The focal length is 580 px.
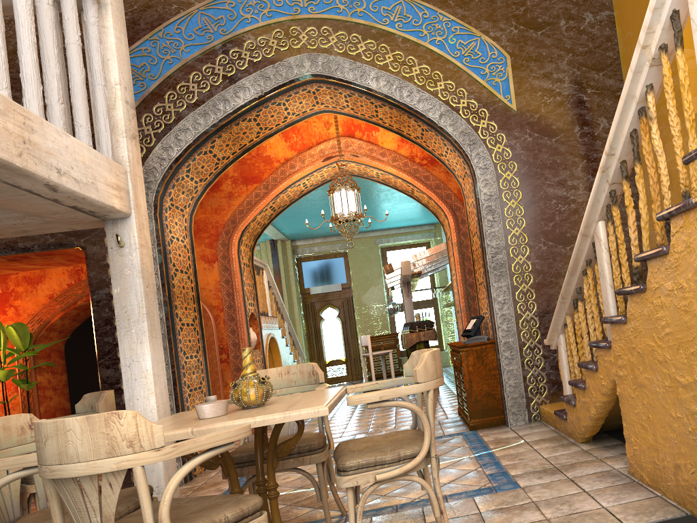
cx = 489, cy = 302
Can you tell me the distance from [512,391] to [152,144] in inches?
195

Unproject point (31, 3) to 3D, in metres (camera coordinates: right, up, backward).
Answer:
(-2.76, 1.79, -3.47)

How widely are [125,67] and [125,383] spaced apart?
2475mm

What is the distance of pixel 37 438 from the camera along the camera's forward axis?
7.17 feet

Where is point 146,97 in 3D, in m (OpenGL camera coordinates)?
(-3.85, 2.29, -6.45)

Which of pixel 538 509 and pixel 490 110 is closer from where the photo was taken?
pixel 538 509

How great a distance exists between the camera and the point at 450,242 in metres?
10.5

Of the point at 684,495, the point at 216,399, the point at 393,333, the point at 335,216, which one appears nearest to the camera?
the point at 216,399

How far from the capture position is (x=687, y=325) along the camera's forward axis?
316cm

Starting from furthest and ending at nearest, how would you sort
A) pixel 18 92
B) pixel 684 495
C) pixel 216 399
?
pixel 18 92 → pixel 684 495 → pixel 216 399

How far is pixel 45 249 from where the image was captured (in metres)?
6.24

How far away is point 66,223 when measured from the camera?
14.2ft

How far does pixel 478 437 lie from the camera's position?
21.3 feet

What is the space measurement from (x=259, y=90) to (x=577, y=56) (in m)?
3.82

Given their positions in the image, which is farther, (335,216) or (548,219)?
(335,216)

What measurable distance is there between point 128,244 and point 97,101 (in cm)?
104

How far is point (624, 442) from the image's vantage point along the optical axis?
17.5ft

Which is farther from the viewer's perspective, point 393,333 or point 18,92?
point 393,333

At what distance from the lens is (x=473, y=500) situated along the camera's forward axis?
424cm

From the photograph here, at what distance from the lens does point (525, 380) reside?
6.97m

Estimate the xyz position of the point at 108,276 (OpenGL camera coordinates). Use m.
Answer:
(-4.14, 0.29, -6.32)

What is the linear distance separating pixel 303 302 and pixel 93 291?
11.2 meters

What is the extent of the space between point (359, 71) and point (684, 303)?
5.18 meters
